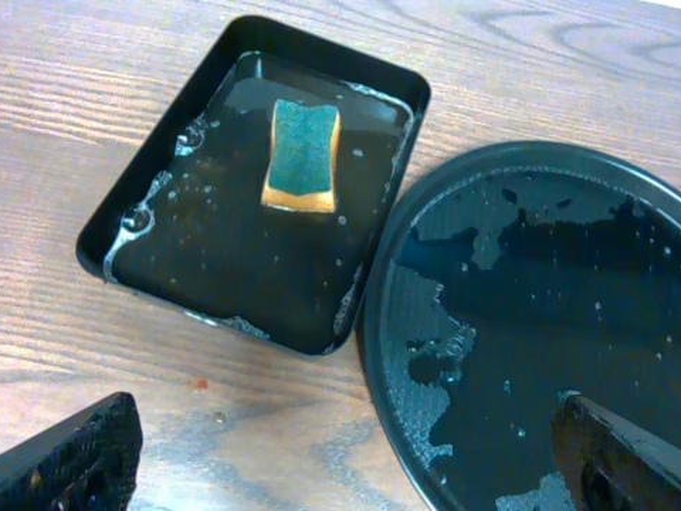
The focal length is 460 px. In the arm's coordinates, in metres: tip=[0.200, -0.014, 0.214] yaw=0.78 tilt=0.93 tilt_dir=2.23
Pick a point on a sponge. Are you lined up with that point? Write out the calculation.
Sponge: at (298, 185)
Spot straight below the gripper: (289, 463)
Offset right in the image ≈ -0.007 m
Offset up in the image ≈ 0.190 m
Image right, in the arm's axes = (cos(yaw), sin(yaw)) = (cos(0.78), sin(0.78)) = (0.711, 0.703)
Image up, in the arm's axes = (-sin(yaw), cos(yaw)) = (-0.703, 0.711)
Move = offset right × image right + offset up × image up = -0.007 × (0.711, 0.703) + 0.190 × (-0.703, 0.711) = (-0.139, 0.130) m
Goal = tip + move = (0.200, -0.014) + (-0.139, 0.130) = (0.061, 0.116) m
Length of the move = √((-0.139)² + 0.130²) = 0.190 m
Lined up (within 0.02 m)? 0.190 ≥ 0.02, so no
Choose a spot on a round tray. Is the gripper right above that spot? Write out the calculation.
Round tray: at (563, 281)
Spot straight below the gripper: (289, 463)
Offset right in the image ≈ 0.216 m
Offset up in the image ≈ 0.141 m
Image right, in the arm's axes = (cos(yaw), sin(yaw)) = (cos(0.78), sin(0.78)) = (0.711, 0.703)
Image up, in the arm's axes = (-sin(yaw), cos(yaw)) = (-0.703, 0.711)
Move = offset right × image right + offset up × image up = 0.216 × (0.711, 0.703) + 0.141 × (-0.703, 0.711) = (0.054, 0.252) m
Goal = tip + move = (0.200, -0.014) + (0.054, 0.252) = (0.254, 0.238) m
Length of the move = √(0.054² + 0.252²) = 0.258 m
Lined up (within 0.02 m)? 0.258 ≥ 0.02, so no
